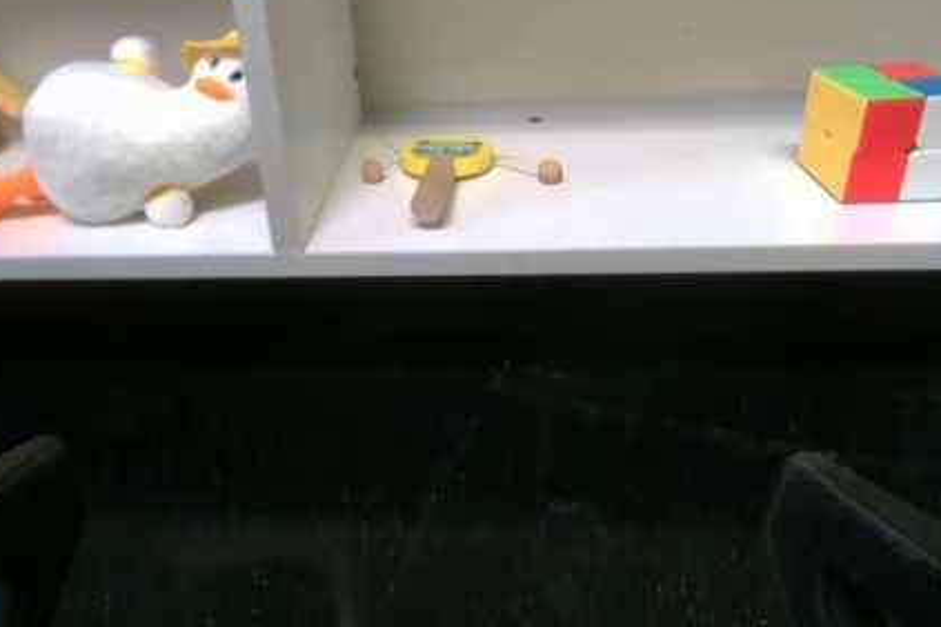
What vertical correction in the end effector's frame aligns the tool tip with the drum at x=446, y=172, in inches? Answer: 2.8 in down
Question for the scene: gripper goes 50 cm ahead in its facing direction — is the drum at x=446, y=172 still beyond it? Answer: no
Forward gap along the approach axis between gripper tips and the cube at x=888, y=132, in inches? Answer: 8.8 in
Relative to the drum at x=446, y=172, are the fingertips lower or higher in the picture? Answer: lower
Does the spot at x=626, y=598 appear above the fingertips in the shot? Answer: no
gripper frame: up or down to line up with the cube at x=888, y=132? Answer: down
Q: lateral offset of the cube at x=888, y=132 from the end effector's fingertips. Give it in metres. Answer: 0.194 m right
